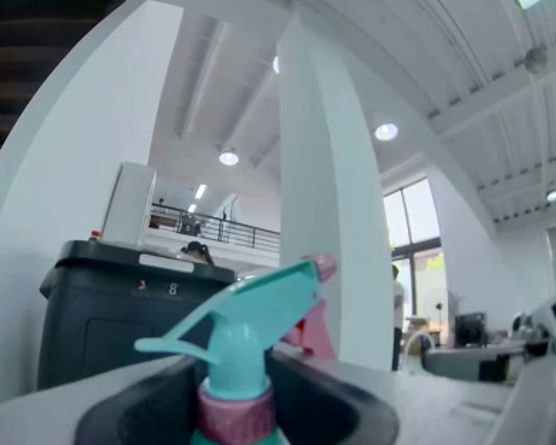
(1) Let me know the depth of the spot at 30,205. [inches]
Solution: Close to 14.1 in.
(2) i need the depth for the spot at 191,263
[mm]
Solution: It's about 485 mm away.
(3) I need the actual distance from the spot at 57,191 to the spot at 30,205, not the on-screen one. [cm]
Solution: About 17.2 cm.
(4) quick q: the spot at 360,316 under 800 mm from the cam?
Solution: Yes.
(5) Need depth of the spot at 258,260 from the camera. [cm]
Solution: Depth: 573.7 cm.
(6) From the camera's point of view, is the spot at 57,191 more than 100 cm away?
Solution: No.
